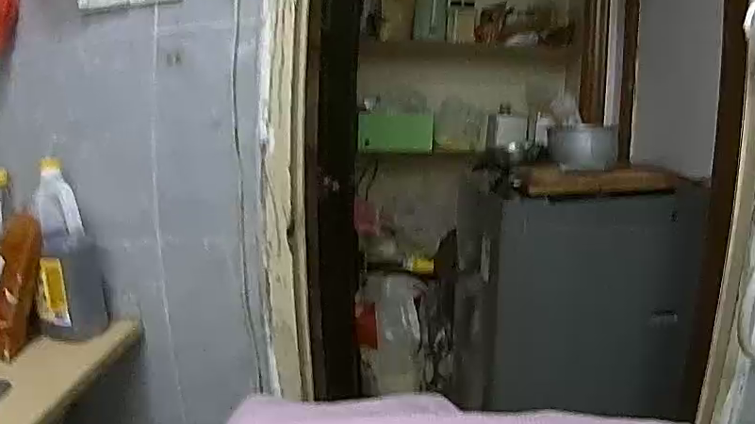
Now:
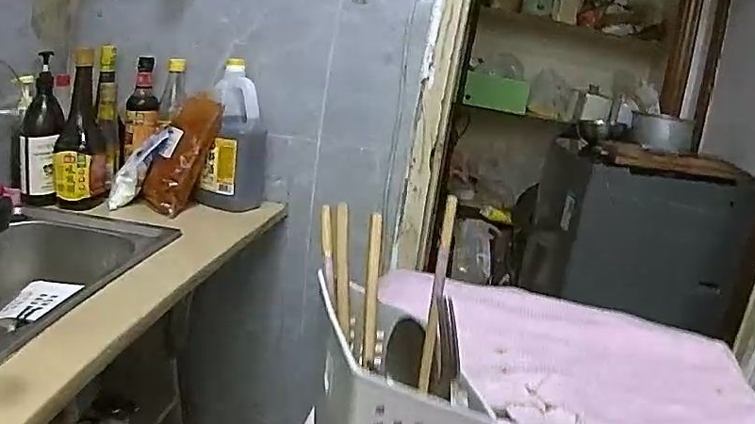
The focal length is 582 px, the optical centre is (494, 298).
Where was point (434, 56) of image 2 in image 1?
[271, 111]
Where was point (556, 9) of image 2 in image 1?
[451, 29]
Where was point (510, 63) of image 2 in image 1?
[409, 96]
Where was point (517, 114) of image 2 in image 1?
[424, 152]
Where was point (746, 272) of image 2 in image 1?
[705, 298]
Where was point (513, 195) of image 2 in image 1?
[434, 241]
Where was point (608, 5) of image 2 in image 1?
[507, 14]
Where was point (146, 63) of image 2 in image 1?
out of view
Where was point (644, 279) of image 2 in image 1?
[586, 321]
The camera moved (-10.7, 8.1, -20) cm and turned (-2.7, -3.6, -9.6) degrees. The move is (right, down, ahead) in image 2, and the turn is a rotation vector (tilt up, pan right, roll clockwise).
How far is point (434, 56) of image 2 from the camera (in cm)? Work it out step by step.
Match in image 1: (271, 111)
Lens distortion: too large to triangulate
Estimated depth ≈ 91.6 cm
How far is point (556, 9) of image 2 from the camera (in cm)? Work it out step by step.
Match in image 1: (451, 29)
Lens distortion: too large to triangulate
Estimated depth ≈ 205.2 cm
